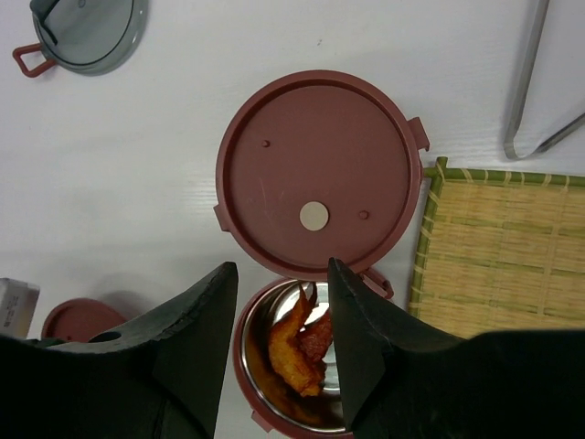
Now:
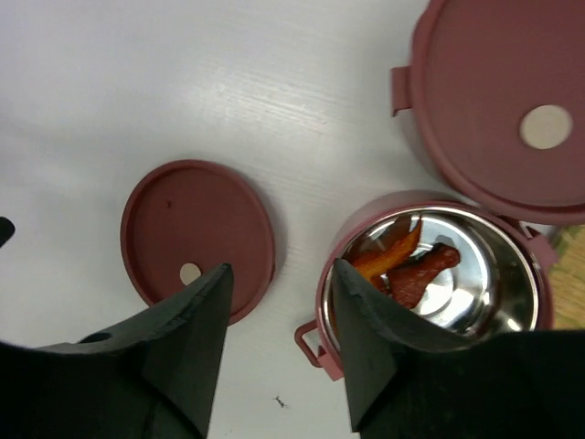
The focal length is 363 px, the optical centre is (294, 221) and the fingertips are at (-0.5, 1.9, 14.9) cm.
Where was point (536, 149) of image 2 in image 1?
[311, 231]
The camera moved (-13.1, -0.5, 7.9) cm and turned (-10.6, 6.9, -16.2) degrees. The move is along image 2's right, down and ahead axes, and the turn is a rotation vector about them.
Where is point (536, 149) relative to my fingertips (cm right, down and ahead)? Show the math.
Same point in image 1: (311, 231)
Lens distortion: small
Without the rotation = (311, 231) rotated by (10.6, -6.9, 16.2) degrees = (274, 162)
Parallax in x = 274 - 536 = -262 px
Pixels from centre = 274 - 294 = -20 px
Depth = (focal length × move right - pixels from centre × move ahead) / parallax = (363 × (-13.1) - (-20) × 7.9) / (-262) = (-4755.3 - (-158)) / (-262) = -4597.3 / (-262) = 17.5 cm
Right of the camera ≈ 11.8 cm
Down from the camera ≈ -3.6 cm
Offset = (right, down, depth) - fingertips = (11.8, -3.6, 17.5) - (-0.5, 1.9, 14.9) = (12.3, -5.5, 2.6) cm
If I closed now, would that point be between the fingertips? no
